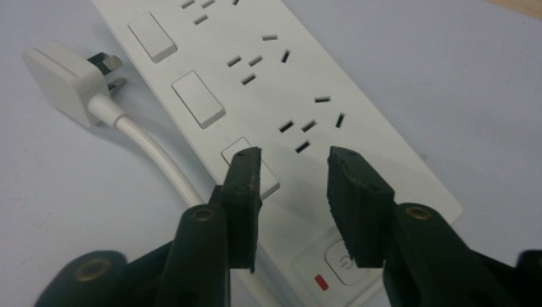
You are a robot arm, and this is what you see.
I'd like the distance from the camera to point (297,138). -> ~13.4 centimeters
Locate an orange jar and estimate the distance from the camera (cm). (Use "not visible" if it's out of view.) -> not visible
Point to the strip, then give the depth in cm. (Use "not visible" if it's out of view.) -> (288,82), 14.1 centimeters
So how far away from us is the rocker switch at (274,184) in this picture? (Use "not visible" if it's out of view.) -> ~12.7 centimeters
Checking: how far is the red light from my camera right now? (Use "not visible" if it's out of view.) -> ~11.7 centimeters
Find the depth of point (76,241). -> ~14.4 centimeters
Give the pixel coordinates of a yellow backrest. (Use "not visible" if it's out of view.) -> not visible
